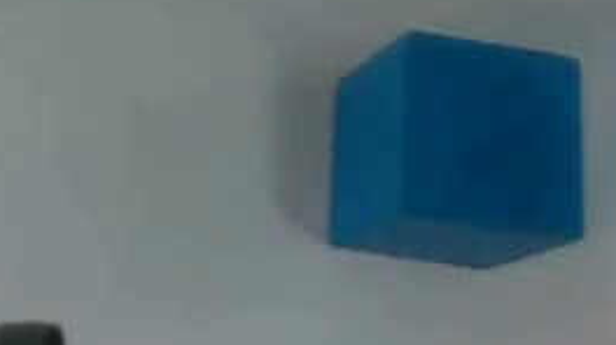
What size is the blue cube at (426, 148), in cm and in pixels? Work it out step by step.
Actual size: about 6.6 cm
Edge pixels: (333, 144), (583, 157)
Apparent size = sqrt((583 - 333)^2 + (157 - 144)^2) = 250 px
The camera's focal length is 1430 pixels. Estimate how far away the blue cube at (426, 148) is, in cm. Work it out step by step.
Distance = focal length * actual size / apparent size = 1430 * 6.6 / 250 = 37.8 cm
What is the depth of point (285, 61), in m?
0.411
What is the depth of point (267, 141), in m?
0.402
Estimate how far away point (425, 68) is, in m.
0.366
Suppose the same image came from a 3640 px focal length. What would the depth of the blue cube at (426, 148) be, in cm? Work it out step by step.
Distance = focal length * actual size / apparent size = 3640 * 6.6 / 250 = 96.1 cm
